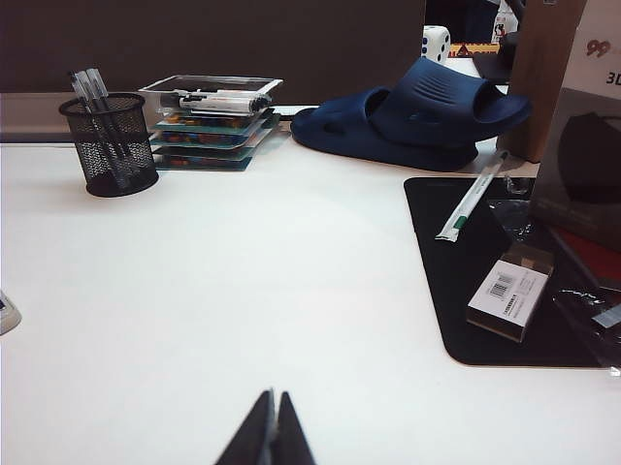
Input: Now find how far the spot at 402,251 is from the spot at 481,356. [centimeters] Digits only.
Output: 13.2
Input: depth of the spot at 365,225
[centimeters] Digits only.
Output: 44.7
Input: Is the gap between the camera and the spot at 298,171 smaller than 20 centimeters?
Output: No.
